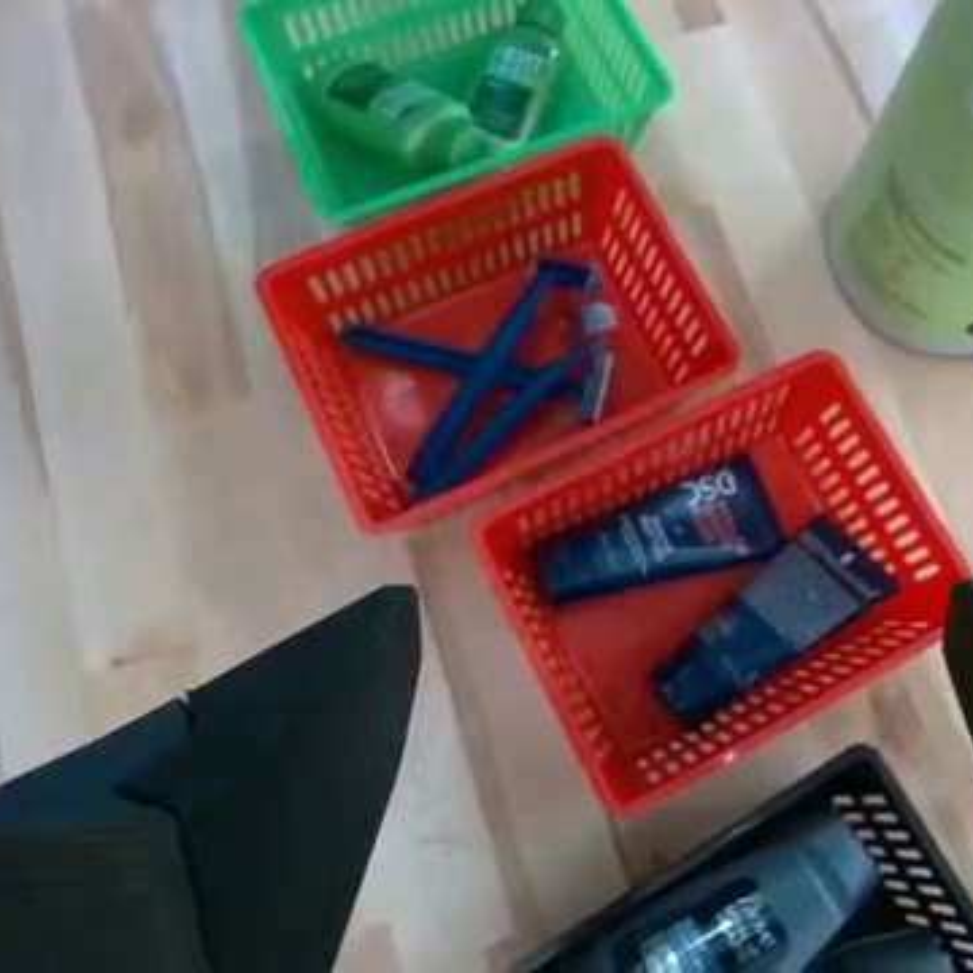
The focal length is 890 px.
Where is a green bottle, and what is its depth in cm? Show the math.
Position in the image: (512, 90)
Opposite edges: (490, 52), (551, 80)
Apparent size = √((551 − 490)² + (80 − 52)²) = 67 px
True size ≈ 3.1 cm
Depth = focal length × true size / apparent size = 890 × 3.1 / 67 = 41.2 cm
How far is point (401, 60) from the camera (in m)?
0.41
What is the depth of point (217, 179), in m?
0.40
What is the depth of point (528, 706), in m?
0.35
